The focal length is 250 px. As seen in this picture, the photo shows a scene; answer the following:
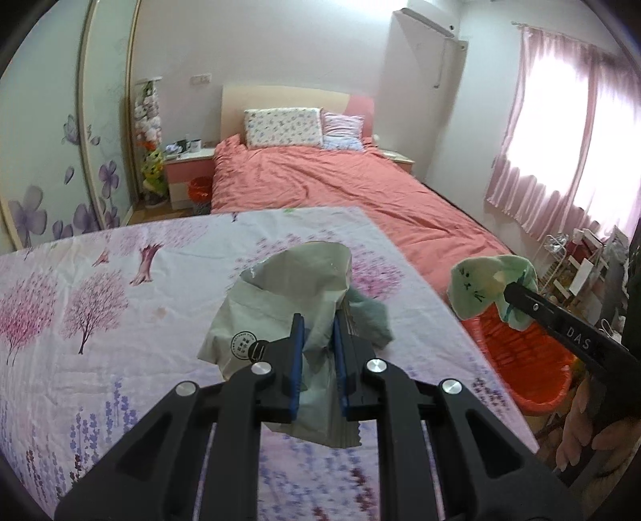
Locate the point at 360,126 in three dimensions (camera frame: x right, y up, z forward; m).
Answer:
(0.403, 1.319, 2.132)

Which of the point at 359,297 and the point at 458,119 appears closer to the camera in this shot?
the point at 359,297

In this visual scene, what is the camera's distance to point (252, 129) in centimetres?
172.3

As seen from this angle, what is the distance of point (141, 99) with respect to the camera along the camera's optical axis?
1257mm

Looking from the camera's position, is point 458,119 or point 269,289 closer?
point 269,289

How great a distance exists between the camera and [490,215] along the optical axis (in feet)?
7.266

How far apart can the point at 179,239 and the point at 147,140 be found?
1887 mm

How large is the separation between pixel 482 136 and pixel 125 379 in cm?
317.3

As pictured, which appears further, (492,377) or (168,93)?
(168,93)

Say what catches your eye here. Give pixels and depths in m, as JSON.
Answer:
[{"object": "crinkled grey-green foil bag", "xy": [280, 296], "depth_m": 0.143}, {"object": "table", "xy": [119, 289], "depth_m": 0.263}]

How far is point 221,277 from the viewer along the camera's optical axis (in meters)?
0.317

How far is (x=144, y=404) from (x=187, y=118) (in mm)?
2270

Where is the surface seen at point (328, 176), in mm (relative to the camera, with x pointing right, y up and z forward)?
(59, 525, 1466)

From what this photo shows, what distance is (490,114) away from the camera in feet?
6.117

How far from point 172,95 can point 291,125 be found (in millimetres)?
1119

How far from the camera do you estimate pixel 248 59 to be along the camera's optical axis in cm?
152.3

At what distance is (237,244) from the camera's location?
1.251ft

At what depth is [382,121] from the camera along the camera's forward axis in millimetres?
2329
